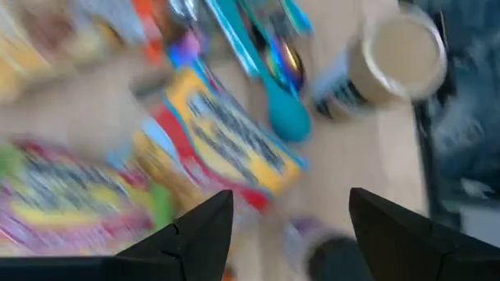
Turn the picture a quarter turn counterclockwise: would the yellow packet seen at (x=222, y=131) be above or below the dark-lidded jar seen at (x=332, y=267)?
below
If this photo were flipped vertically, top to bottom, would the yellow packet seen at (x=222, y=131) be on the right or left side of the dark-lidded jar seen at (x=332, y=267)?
left
